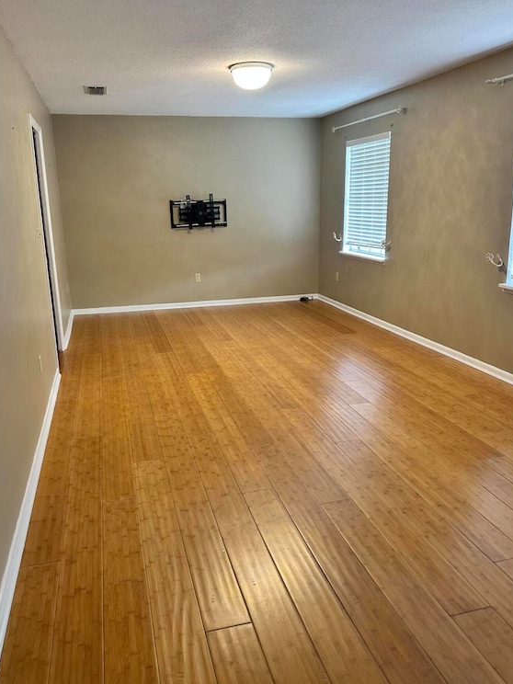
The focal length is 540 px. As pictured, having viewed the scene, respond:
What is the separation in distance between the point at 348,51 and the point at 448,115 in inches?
48.6

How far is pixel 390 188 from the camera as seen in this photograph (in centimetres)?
548

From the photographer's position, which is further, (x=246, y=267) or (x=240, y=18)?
(x=246, y=267)

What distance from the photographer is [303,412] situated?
11.9 ft

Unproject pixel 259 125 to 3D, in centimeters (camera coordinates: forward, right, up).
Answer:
(687, 4, 280)

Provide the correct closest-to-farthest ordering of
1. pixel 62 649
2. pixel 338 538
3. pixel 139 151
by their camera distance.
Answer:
pixel 62 649, pixel 338 538, pixel 139 151

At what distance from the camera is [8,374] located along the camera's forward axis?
2293 millimetres

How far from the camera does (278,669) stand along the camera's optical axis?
5.41 ft

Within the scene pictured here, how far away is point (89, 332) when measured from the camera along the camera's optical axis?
19.3 ft

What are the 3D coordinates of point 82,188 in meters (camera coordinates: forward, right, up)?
(6.40, -2.11, 1.86)

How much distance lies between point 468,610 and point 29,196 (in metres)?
3.30

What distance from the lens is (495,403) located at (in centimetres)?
371

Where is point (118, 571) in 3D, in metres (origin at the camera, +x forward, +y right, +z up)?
(2.08, -0.54, -0.89)

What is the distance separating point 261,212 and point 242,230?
1.15 feet

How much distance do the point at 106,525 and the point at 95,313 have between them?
476cm

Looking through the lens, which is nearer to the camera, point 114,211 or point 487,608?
point 487,608

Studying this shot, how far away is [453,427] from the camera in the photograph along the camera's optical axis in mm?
3346

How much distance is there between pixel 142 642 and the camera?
1.74 m

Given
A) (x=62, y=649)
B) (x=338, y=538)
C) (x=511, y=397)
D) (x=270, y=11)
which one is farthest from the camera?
(x=511, y=397)

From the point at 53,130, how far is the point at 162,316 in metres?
2.50

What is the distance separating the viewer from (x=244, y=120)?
22.3 feet

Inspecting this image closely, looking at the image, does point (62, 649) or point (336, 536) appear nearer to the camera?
point (62, 649)

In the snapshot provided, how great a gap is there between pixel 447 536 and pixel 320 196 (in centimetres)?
573
